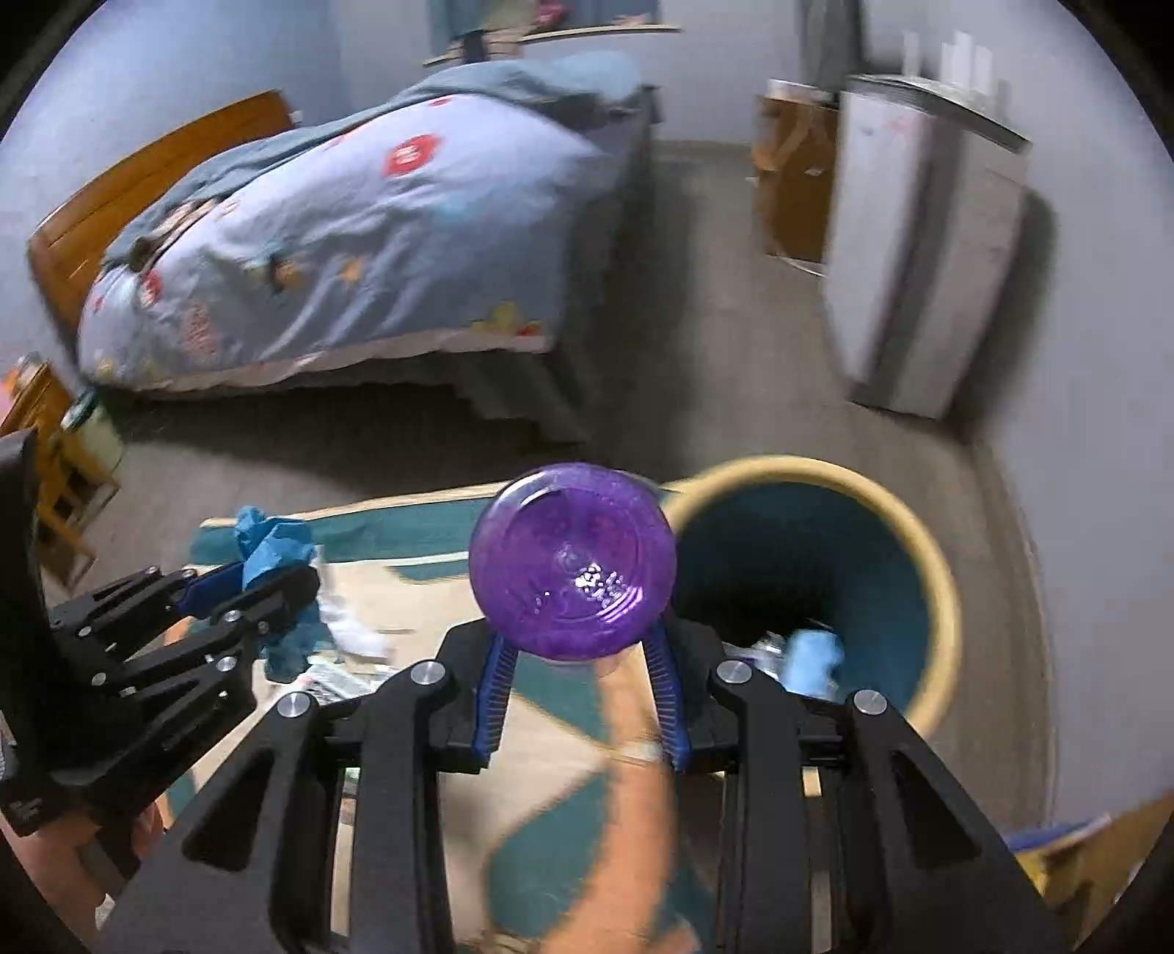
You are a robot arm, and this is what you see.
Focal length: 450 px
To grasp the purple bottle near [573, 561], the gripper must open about 4.0 cm.
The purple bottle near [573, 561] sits 8.9 cm from the camera.
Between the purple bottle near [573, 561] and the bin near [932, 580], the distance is 33.4 cm.
